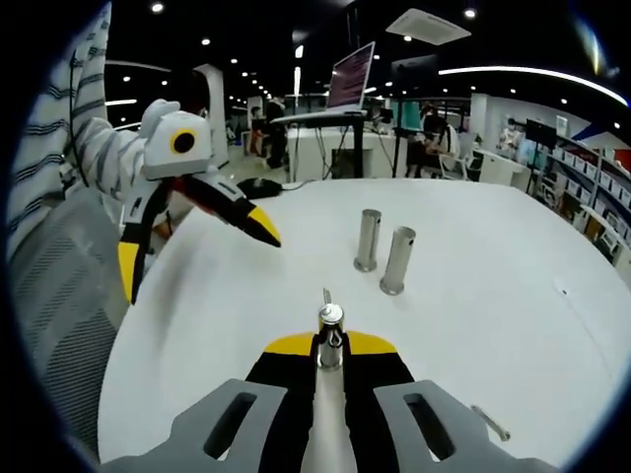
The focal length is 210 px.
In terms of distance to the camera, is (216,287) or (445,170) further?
(445,170)

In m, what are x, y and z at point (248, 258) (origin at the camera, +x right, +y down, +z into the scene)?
(-0.093, 0.021, 0.243)

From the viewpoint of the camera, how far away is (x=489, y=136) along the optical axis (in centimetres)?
355.4

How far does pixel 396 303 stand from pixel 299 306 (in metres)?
0.091

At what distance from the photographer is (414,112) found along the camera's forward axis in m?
1.400

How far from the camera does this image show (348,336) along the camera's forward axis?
0.329 ft

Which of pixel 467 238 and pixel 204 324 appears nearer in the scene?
pixel 204 324

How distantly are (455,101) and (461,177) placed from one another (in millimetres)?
4181

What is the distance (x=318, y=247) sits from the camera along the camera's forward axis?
26.1 cm

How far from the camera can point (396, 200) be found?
1.296 feet

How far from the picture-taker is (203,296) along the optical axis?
188 millimetres

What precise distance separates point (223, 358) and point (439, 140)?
2377mm

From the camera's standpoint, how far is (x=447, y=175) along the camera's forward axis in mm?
1866

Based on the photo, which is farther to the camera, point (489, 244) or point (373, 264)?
point (489, 244)

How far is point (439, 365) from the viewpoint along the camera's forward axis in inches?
4.91

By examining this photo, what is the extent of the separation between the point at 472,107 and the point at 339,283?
6.374 m

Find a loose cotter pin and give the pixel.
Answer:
[489,421]

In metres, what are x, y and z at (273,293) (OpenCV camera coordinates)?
(-0.050, 0.051, 0.197)
